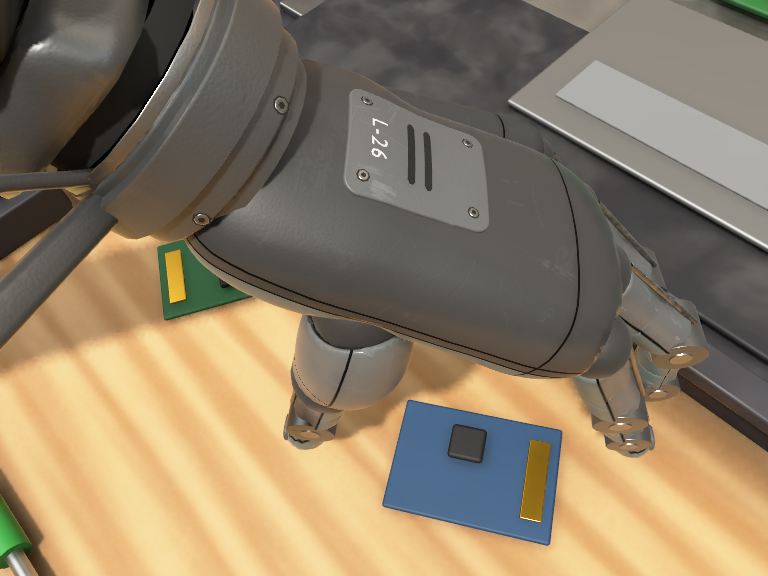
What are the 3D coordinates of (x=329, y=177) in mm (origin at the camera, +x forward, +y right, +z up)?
(149, -13, 25)

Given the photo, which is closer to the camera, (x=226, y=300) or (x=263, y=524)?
(x=263, y=524)

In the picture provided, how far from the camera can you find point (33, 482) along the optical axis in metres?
0.328

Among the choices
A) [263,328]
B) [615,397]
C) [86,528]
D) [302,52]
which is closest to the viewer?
[615,397]

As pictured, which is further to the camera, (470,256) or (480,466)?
(480,466)

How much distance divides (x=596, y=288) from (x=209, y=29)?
0.115 m

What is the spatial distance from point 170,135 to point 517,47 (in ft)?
1.133

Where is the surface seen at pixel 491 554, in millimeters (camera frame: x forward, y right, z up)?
(290, 48, -120)

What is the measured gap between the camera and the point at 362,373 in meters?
0.172

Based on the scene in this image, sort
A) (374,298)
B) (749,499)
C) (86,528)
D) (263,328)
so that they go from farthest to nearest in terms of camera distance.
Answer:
(263,328), (86,528), (749,499), (374,298)

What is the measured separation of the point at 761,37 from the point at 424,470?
1.111 ft

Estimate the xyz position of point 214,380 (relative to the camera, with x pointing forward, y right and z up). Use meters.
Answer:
(0.349, -0.092, -0.050)

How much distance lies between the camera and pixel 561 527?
0.293m

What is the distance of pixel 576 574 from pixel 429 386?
110 mm

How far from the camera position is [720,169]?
0.340 meters

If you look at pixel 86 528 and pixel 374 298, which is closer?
pixel 374 298

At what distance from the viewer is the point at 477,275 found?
15.8cm

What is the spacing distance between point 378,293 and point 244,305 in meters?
0.233

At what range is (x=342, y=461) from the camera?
31.9cm

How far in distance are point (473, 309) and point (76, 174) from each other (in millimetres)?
93

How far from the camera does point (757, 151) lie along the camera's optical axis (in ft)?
1.129

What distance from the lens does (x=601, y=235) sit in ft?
0.605

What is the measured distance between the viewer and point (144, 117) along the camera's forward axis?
0.123 metres
